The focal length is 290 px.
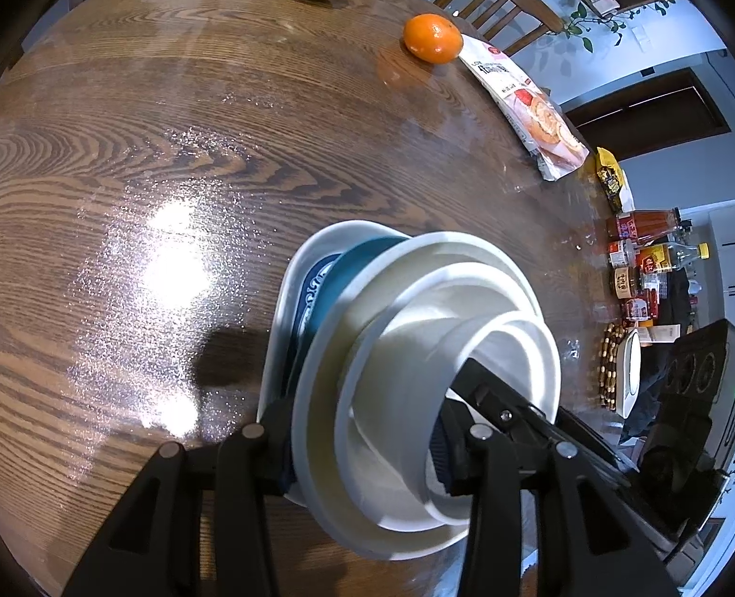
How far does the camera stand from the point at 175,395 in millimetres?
113

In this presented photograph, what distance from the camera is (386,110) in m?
0.19

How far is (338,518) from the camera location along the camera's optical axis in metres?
0.07

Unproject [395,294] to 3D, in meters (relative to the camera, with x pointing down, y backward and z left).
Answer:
(-0.001, -0.090, -0.009)

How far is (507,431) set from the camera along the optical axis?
3.56 inches

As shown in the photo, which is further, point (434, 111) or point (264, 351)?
point (434, 111)

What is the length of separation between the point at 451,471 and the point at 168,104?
22.2cm

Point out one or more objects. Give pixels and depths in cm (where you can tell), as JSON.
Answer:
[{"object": "wooden table", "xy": [131, 182]}, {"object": "dark teal bowl", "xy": [350, 268]}, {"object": "white plate", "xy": [294, 277], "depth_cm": 11.8}]

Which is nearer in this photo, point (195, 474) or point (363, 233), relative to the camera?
point (195, 474)

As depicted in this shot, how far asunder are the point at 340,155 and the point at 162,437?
0.622 feet

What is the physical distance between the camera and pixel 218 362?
125mm

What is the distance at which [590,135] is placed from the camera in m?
2.17

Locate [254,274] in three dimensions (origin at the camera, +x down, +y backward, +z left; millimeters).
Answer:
(-12, -138, 57)

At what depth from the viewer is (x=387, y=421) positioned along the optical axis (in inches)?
3.39

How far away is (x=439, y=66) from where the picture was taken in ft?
0.76

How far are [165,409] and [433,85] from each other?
1.062 feet

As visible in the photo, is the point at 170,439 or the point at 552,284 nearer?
the point at 170,439

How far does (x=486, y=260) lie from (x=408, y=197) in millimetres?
93
